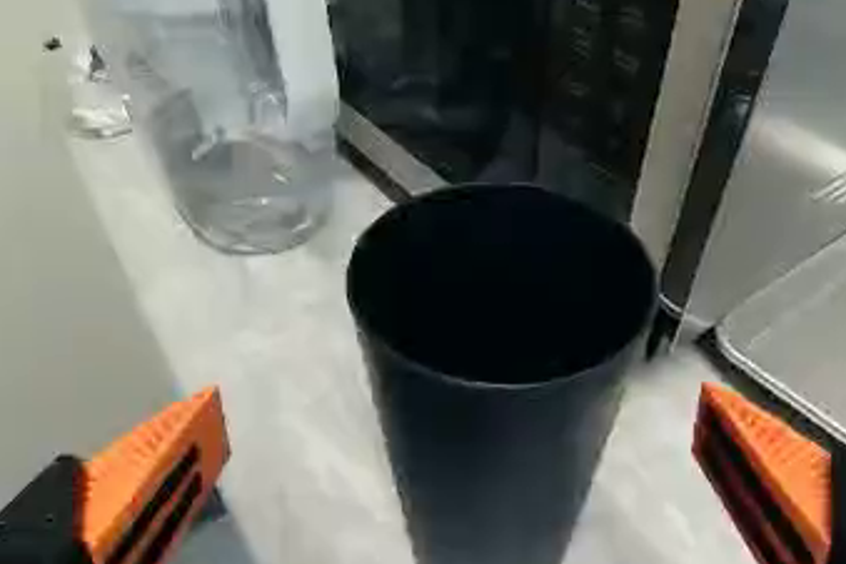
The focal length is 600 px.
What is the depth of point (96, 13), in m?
0.329
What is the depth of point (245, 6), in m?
0.298
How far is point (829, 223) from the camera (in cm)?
36.3
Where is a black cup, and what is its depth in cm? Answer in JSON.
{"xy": [500, 298], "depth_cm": 22.9}
